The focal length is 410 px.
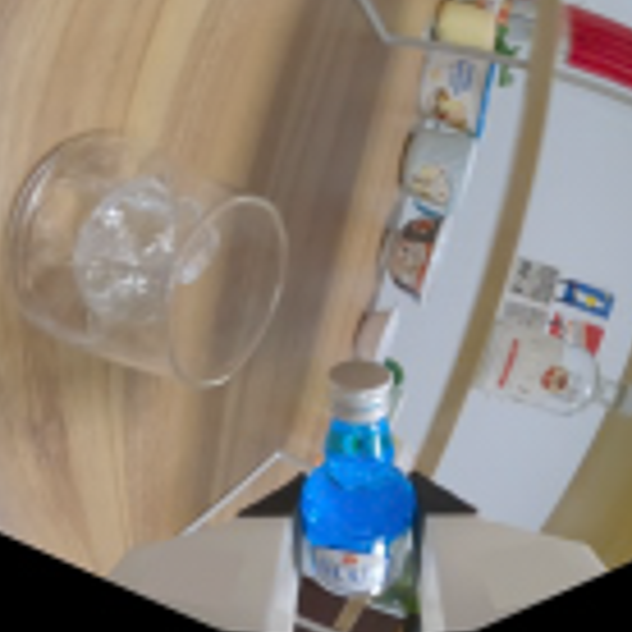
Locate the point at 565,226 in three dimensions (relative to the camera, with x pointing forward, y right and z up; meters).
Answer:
(1.647, 1.214, 0.422)

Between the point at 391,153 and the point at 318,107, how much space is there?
0.237 meters

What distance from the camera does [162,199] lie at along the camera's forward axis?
0.102 m

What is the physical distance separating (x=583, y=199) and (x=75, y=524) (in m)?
2.134

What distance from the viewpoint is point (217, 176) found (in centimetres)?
20.9

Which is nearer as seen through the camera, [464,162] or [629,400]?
[629,400]

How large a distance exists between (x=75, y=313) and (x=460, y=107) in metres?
0.543

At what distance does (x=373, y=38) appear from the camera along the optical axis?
31.2 centimetres

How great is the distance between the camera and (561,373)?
16.3 cm

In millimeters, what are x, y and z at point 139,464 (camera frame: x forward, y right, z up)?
(223, -112, -95)

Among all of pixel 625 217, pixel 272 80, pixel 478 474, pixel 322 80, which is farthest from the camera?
pixel 478 474

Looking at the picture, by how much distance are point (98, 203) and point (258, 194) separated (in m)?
0.161

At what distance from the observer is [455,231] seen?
1.873 metres

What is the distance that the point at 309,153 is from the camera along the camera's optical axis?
29.5 centimetres

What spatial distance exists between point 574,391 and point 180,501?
0.933 feet

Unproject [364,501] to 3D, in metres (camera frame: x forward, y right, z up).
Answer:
(0.101, 0.012, -0.051)

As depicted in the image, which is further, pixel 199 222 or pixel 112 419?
pixel 112 419

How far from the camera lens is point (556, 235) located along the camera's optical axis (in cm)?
167.4

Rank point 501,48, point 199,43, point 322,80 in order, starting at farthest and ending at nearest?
point 501,48, point 322,80, point 199,43

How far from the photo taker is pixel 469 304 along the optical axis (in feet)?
6.232

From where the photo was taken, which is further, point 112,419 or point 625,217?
point 625,217

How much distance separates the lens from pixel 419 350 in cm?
203.9

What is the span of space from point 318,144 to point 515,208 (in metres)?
0.199
